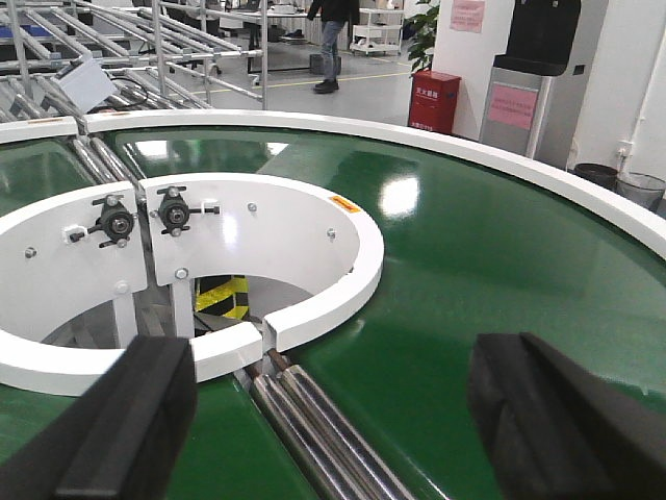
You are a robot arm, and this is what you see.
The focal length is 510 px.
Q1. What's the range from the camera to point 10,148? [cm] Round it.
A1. 126 centimetres

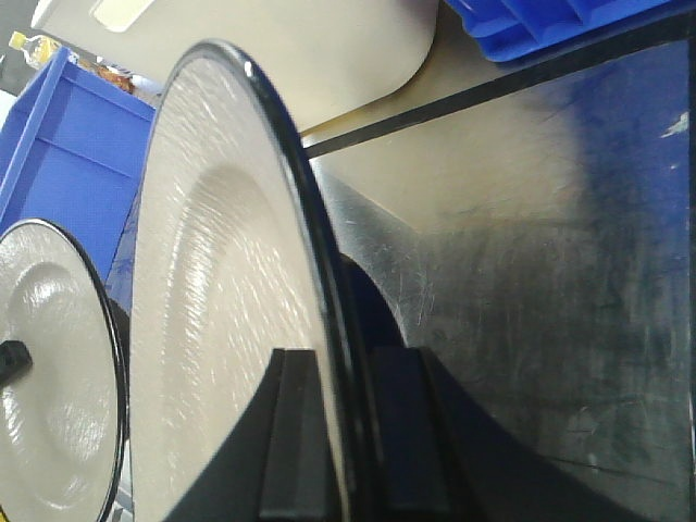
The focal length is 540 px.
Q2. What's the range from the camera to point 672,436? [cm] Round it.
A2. 22 centimetres

